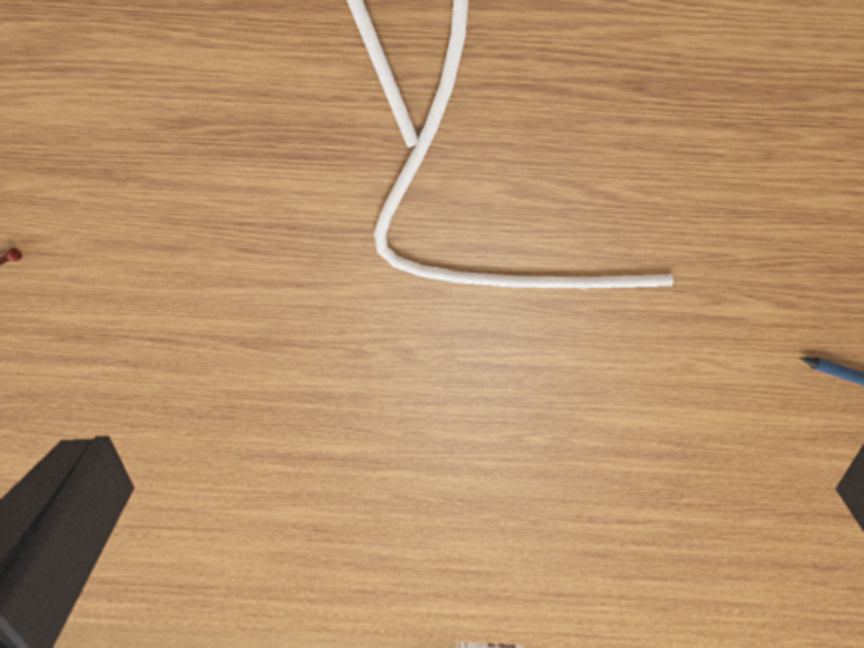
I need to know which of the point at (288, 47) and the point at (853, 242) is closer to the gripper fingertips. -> The point at (288, 47)
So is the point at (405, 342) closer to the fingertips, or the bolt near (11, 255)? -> The point at (405, 342)
